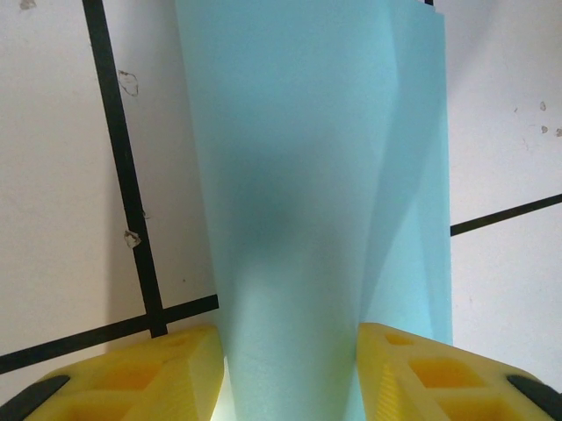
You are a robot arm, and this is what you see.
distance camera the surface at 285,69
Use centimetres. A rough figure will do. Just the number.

9

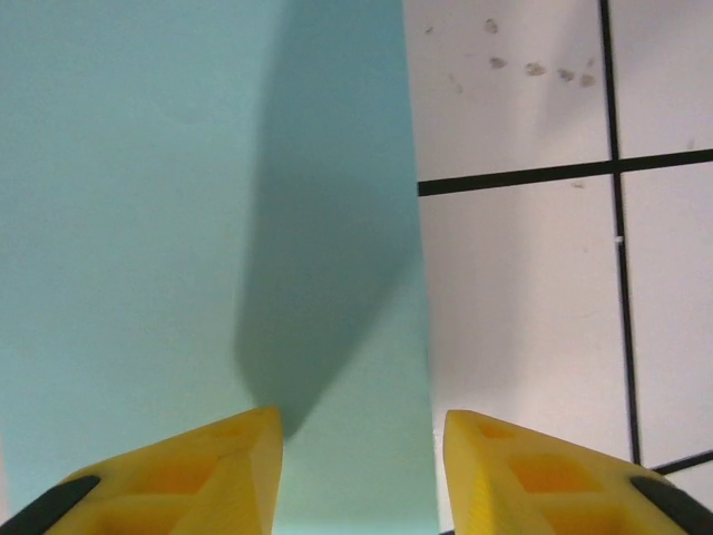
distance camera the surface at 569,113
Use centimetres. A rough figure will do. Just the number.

13

